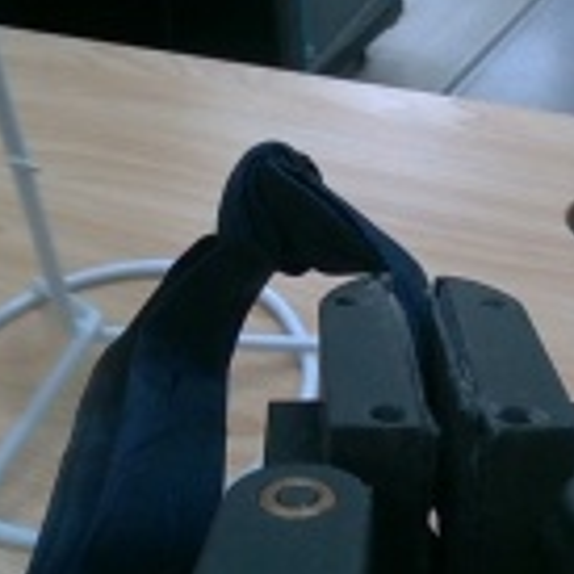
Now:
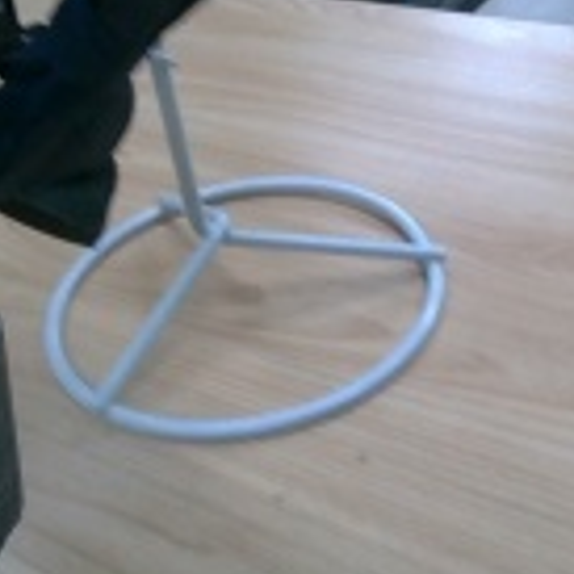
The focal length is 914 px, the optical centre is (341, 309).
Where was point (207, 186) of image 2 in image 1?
[82, 270]
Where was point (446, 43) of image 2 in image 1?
[328, 113]
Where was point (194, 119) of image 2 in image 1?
[75, 193]
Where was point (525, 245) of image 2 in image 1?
hidden
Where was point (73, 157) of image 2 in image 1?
out of view
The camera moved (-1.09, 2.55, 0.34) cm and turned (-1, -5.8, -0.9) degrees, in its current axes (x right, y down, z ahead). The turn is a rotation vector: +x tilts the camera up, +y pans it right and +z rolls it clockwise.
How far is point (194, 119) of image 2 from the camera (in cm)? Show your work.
In image 1: (75, 193)
Lens distortion: small
With the camera's turn undone = (75, 193) rotated by (1, 5.8, 0.9) degrees = (174, 176)
Shift in y = 176 - 119 = 57 px
Pixels from centre = 176 - 309 = -133 px
Depth = (focal length * move down - pixels from centre * move ahead) / shift = (914 * 2.55 - (-133) * 0.34) / 57 = (2330.7 - (-45.22)) / 57 = 2375.92 / 57 = 41.7 cm
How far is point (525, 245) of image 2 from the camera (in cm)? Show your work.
In image 1: hidden, so can't triangulate
Estimated depth ≈ 32.3 cm
